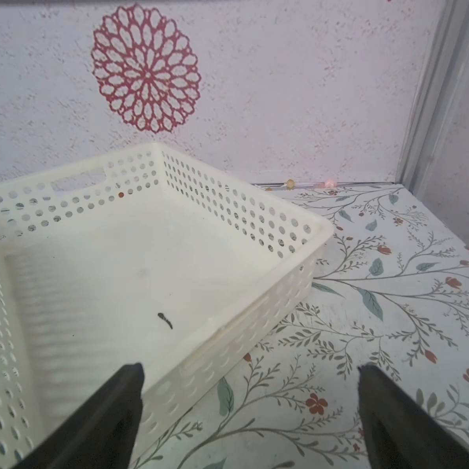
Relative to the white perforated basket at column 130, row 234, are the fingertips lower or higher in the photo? The fingertips are lower in the photo.
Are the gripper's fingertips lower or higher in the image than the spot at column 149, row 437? In the image, the gripper's fingertips appear higher than the spot at column 149, row 437.
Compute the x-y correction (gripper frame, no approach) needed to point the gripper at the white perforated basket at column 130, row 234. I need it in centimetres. Shift 16.6 cm left and 7.8 cm down.
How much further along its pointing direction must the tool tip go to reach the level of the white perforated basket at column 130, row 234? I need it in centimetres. Around 25.7 cm forward.
